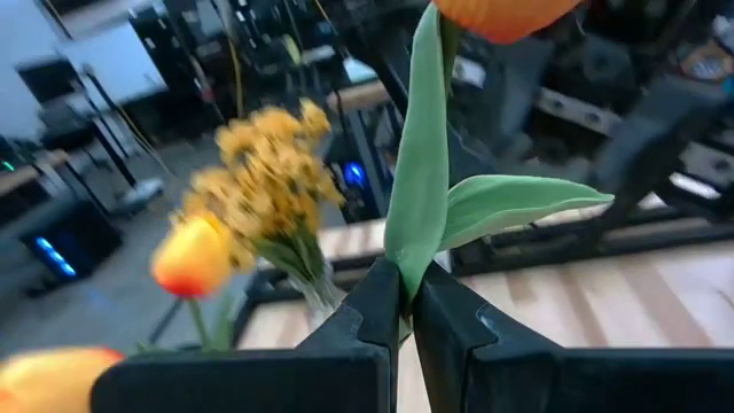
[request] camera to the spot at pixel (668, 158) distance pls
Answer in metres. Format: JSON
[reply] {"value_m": 0.18}
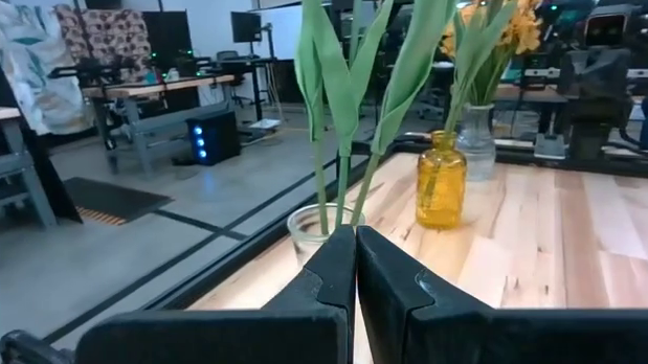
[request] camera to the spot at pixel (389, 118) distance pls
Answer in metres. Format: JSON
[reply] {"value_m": 0.16}
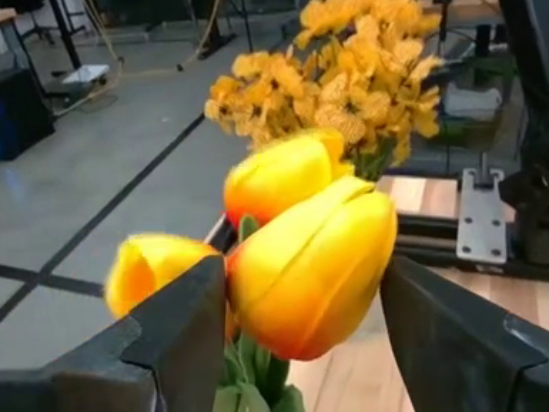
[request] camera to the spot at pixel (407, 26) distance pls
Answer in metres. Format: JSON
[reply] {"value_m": 0.29}
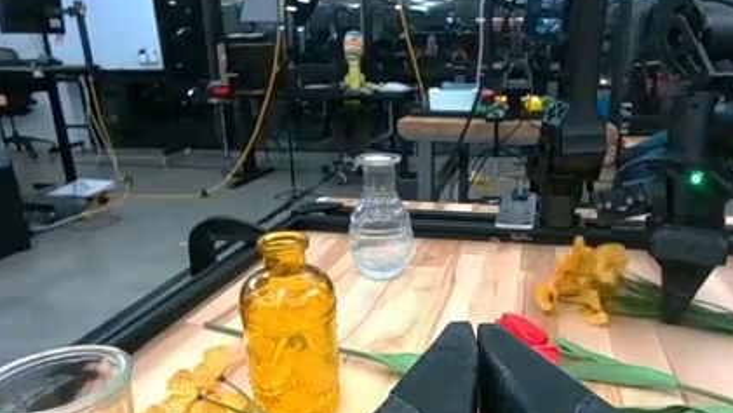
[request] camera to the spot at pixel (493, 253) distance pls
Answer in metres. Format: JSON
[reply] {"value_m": 0.70}
